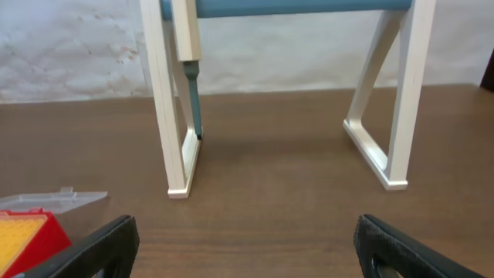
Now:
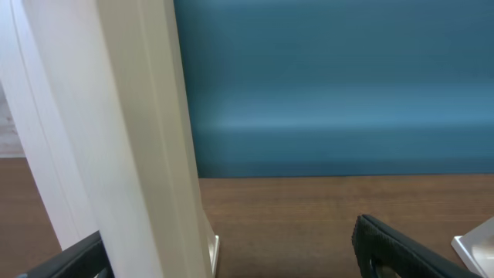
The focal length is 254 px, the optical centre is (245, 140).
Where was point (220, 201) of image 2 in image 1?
[205, 114]
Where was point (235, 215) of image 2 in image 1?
[215, 119]
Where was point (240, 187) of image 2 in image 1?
[219, 108]
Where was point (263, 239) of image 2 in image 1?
[233, 129]
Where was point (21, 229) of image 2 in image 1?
[66, 130]
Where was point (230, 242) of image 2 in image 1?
[212, 131]
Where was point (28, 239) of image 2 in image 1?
[72, 134]
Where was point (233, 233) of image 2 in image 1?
[214, 127]
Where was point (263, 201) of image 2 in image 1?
[235, 113]
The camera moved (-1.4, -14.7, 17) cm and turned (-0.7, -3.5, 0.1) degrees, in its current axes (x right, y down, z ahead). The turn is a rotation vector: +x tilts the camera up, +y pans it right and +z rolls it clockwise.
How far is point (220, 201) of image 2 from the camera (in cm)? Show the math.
Same point in image 1: (205, 114)
Lens distortion: small
Corrected for the turn = (205, 114) rotated by (0.7, 3.5, -0.1) degrees = (221, 111)
Shift in y = 111 - 201 = -90 px
Pixels from centre = 111 - 140 = -29 px
Depth = (focal length × move down - pixels from centre × move ahead) / shift = (254 × (-14.7) - (-29) × 17) / (-90) = (-3733.8 - (-493)) / (-90) = -3240.8 / (-90) = 36.0 cm
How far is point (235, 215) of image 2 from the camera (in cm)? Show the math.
Same point in image 1: (215, 119)
Lens distortion: small
Corrected for the turn = (215, 119) rotated by (0.7, 3.5, -0.1) degrees = (231, 116)
Shift in y = 116 - 215 = -99 px
Pixels from centre = 116 - 140 = -24 px
Depth = (focal length × move down - pixels from centre × move ahead) / shift = (254 × (-14.7) - (-24) × 17) / (-99) = (-3733.8 - (-408)) / (-99) = -3325.8 / (-99) = 33.6 cm
